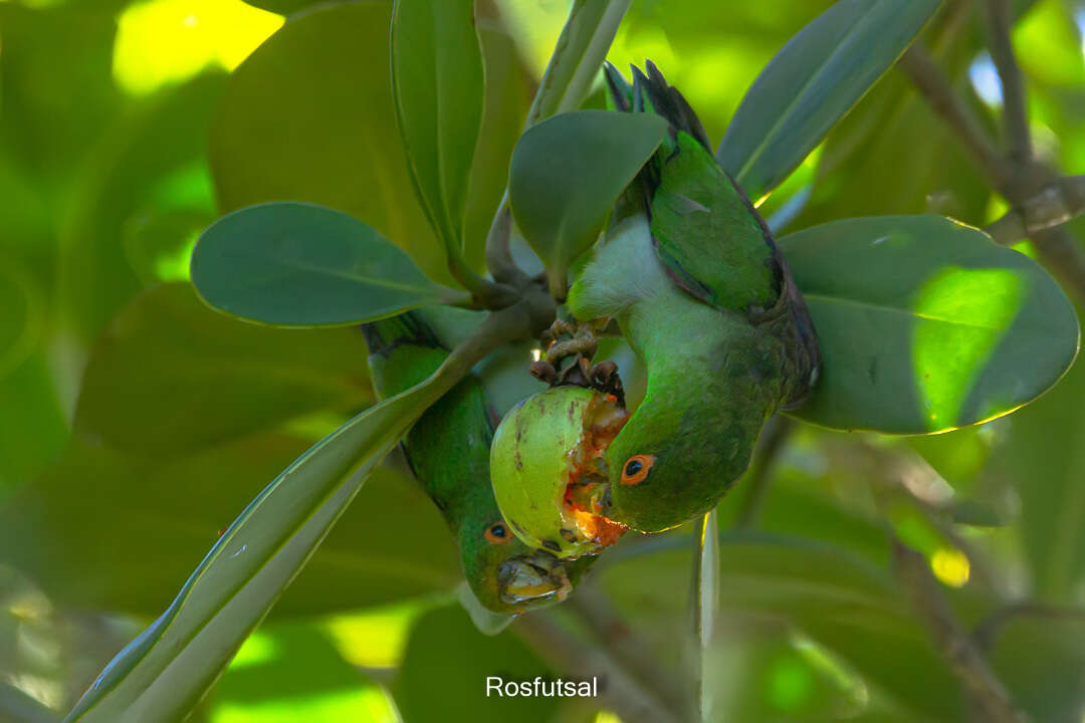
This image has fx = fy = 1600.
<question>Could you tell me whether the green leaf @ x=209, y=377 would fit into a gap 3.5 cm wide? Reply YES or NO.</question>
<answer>NO</answer>
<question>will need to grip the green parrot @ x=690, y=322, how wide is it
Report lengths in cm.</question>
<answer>6.4 cm</answer>
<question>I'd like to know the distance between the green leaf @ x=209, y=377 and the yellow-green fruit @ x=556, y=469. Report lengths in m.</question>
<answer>0.215 m</answer>
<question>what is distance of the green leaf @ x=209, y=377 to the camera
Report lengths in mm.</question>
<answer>597 mm</answer>
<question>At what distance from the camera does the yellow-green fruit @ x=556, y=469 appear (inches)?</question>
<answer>16.8 in</answer>
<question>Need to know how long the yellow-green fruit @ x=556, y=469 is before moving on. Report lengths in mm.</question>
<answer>45 mm</answer>
